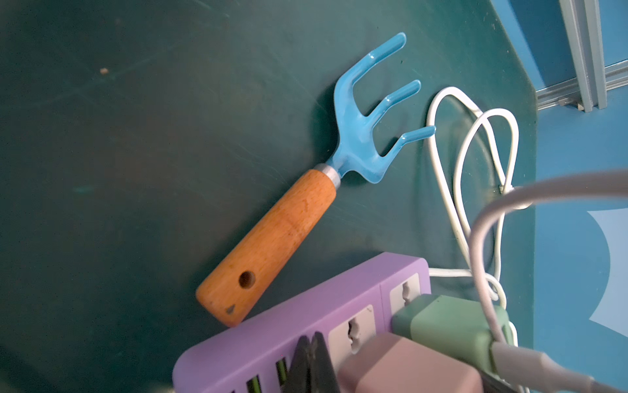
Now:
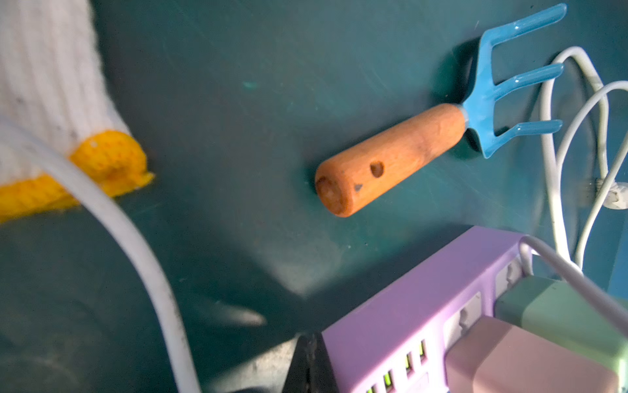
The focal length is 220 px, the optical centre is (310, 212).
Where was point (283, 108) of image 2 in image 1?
[129, 202]
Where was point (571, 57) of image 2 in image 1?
[451, 95]
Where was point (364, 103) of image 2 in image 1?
[234, 175]
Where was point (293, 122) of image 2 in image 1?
[146, 213]
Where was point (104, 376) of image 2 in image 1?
out of view
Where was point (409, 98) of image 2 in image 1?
[287, 160]
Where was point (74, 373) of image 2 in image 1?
out of view
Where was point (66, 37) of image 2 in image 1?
out of view
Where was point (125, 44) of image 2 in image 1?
out of view
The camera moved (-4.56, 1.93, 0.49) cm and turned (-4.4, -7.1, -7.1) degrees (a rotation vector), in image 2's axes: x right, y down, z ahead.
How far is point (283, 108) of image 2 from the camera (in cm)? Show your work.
In image 1: (129, 202)
Lens distortion: small, but non-square pixels can throw off triangulation
Depth by eye ≈ 8.5 cm
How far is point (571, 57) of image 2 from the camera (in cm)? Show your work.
In image 1: (451, 95)
Lens distortion: small, but non-square pixels can throw off triangulation
Depth by eye ≈ 19.7 cm
